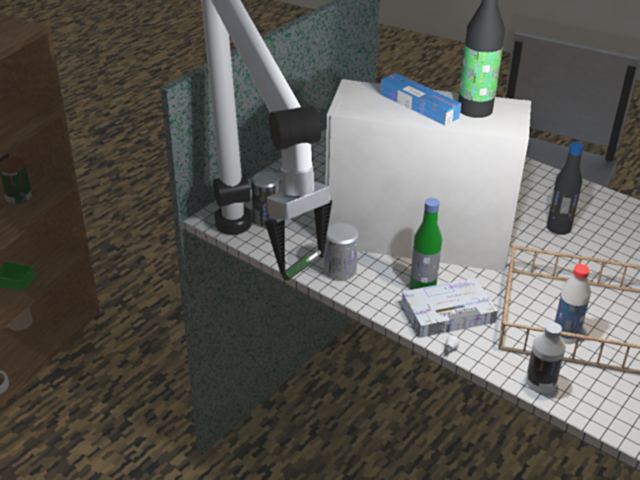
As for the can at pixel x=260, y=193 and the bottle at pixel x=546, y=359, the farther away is the can.
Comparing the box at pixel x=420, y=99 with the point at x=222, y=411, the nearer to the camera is the box at pixel x=420, y=99.
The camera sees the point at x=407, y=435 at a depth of 2.8 metres.
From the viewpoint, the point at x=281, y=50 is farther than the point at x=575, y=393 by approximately 0.5 metres.
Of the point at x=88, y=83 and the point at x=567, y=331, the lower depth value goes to the point at x=567, y=331.
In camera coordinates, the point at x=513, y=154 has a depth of 1.9 metres.
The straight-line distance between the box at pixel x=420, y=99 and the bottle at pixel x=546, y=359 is 0.6 metres.
